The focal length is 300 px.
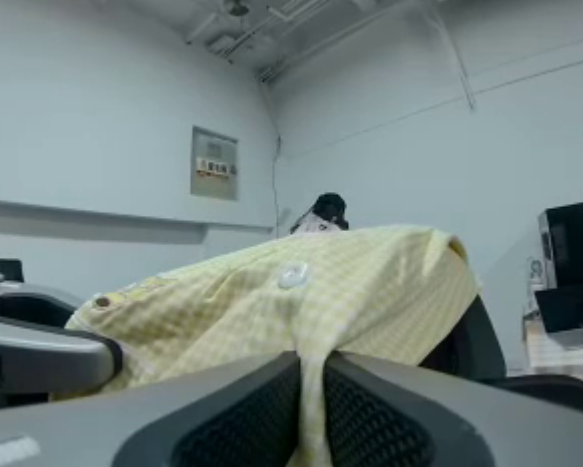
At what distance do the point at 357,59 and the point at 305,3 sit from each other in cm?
65.3

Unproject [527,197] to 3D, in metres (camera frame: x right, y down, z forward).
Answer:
(1.438, -0.196, 1.536)

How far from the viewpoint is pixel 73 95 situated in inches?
63.04

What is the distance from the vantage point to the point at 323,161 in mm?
2571

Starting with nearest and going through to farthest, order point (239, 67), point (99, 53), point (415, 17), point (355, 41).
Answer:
point (99, 53), point (415, 17), point (355, 41), point (239, 67)

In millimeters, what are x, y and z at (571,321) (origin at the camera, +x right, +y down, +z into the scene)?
(1021, 351, 849)

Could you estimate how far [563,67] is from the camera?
51.69 inches

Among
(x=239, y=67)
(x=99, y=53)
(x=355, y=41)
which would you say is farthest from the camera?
(x=239, y=67)

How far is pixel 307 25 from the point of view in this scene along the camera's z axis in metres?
2.474

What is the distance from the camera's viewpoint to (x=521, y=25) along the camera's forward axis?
145.4 centimetres

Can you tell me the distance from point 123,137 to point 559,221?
2.533 m

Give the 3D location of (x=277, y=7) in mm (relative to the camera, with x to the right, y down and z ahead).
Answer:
(-143, -1903, 2162)

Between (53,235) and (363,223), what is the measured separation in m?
2.132

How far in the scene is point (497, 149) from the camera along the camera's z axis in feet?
5.397

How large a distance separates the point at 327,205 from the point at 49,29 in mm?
2136

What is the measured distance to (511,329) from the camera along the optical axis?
5.226 ft

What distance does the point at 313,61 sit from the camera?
2.665m

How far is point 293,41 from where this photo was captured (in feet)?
8.642

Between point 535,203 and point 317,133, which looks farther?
point 317,133

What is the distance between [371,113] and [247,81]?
1328 mm

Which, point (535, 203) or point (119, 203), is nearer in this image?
point (535, 203)

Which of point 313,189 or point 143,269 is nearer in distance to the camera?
point 143,269

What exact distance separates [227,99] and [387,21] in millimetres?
1580
